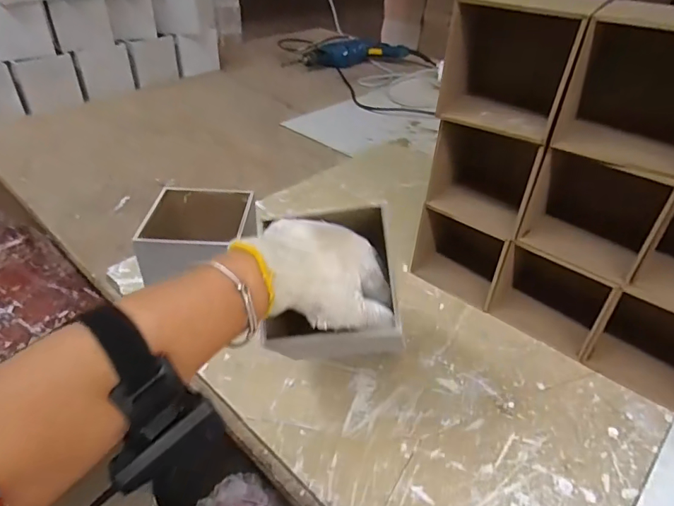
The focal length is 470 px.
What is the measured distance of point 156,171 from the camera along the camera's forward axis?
861mm

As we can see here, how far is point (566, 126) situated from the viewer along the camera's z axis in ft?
1.457

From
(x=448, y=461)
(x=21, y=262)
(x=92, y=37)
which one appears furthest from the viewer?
(x=92, y=37)

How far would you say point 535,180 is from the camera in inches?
18.32

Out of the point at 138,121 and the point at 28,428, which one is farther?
the point at 138,121

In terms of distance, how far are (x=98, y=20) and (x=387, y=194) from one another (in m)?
0.822

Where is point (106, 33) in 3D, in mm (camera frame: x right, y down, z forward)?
(-540, -514, 1099)

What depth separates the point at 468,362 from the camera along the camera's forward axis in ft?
1.682

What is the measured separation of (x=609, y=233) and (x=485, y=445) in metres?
0.255

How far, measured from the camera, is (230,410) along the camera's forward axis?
0.459 m

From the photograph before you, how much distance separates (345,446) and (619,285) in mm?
304

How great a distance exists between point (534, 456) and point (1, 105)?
1179mm

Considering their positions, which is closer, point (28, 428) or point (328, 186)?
point (28, 428)

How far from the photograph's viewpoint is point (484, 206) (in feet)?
1.785

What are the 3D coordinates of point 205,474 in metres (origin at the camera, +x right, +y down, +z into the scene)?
(-0.282, 0.477, 1.011)

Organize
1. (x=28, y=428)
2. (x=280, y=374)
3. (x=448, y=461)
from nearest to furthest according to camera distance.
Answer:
1. (x=28, y=428)
2. (x=448, y=461)
3. (x=280, y=374)

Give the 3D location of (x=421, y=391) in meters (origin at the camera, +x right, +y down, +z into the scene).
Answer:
(0.086, 0.142, 0.480)

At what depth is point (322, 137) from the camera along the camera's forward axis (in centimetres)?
99.2

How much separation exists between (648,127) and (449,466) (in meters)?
0.371

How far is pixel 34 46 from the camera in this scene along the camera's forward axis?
1.009 metres

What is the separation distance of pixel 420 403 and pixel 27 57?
108.7 cm

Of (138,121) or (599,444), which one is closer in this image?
(599,444)

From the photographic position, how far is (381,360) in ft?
1.687
